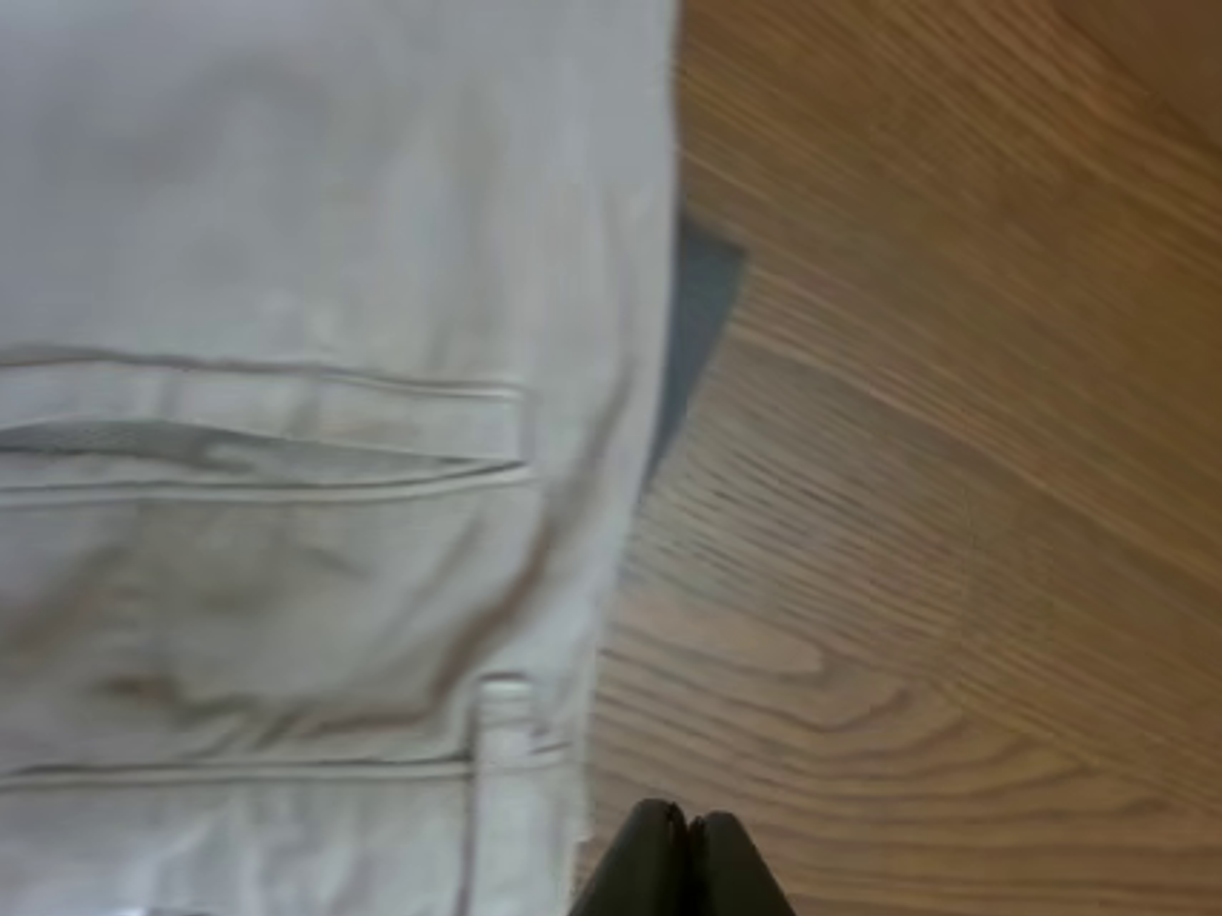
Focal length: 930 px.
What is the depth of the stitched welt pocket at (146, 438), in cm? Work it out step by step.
Real size ≈ 2.5 cm
Endpoints: (145, 366), (147, 492)
Size in the image = sqrt((147 - 145)^2 + (492 - 366)^2) = 126 px
Distance from the camera = focal length * real size / size in the image = 930 * 2.5 / 126 = 18.5 cm
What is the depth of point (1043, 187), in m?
0.347
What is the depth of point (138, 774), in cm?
18.7
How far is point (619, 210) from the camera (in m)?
0.210
